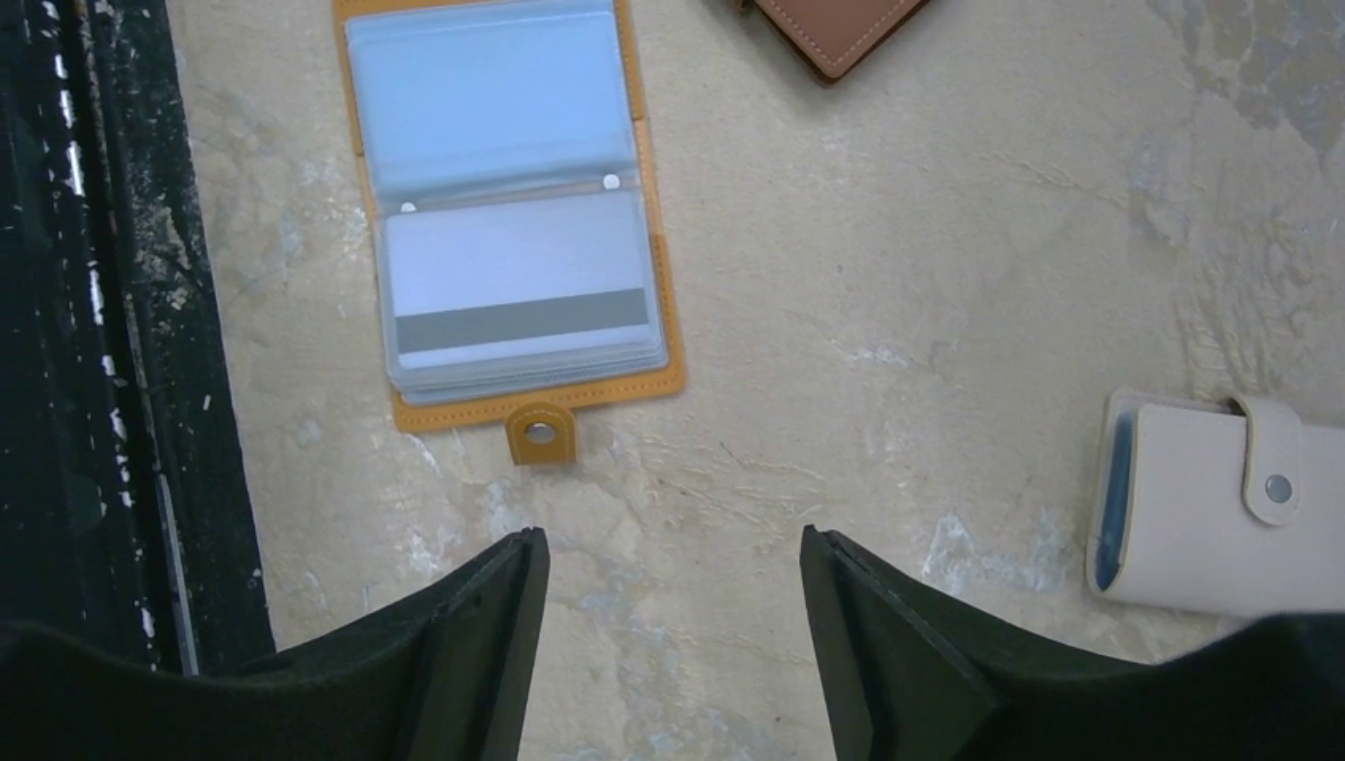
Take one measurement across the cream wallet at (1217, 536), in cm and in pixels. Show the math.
Actual size ≈ 7.6 cm
Edge pixels: (1213, 615), (1224, 407)
Size in the image = √((1224 - 1213)² + (615 - 407)²) = 208 px
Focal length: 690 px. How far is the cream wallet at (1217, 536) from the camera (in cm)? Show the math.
Distance = focal length × actual size / size in the image = 690 × 7.6 / 208 = 25.2 cm
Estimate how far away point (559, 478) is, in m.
0.249
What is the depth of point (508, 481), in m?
0.248
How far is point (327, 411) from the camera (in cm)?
24.4
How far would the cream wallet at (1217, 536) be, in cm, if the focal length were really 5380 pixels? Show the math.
Distance = focal length × actual size / size in the image = 5380 × 7.6 / 208 = 196.6 cm
